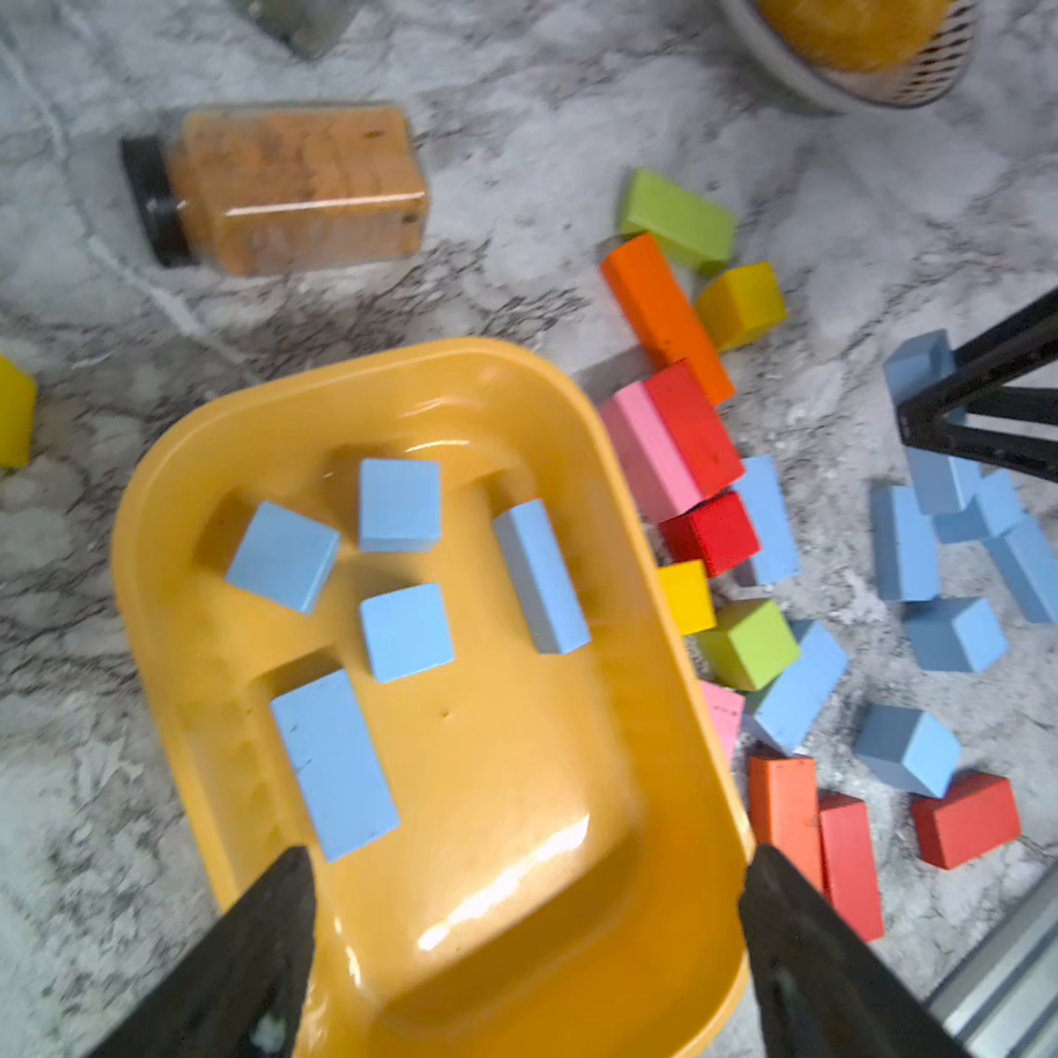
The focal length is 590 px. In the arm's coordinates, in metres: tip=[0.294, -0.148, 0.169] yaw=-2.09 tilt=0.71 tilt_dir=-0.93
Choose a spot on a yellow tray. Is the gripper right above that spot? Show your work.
Yellow tray: pixel (168, 588)
Where the gripper would land: (395, 741)
Error right in the picture ≈ -0.078 m
Error up in the picture ≈ 0.051 m
Picture right, in the arm's axes = (cos(yaw), sin(yaw)) = (cos(-2.09), sin(-2.09)) = (-0.496, -0.868)
Picture up, in the arm's axes = (-sin(yaw), cos(yaw)) = (0.868, -0.496)
Move = error right × picture right + error up × picture up = -0.078 × (-0.496, -0.868) + 0.051 × (0.868, -0.496) = (0.083, 0.042) m
New position = tip + move = (0.294, -0.148) + (0.083, 0.042) = (0.377, -0.106) m
Length of the move = √(0.083² + 0.042²) = 0.093 m
Lined up (within 0.02 m)? 0.093 ≥ 0.02, so no
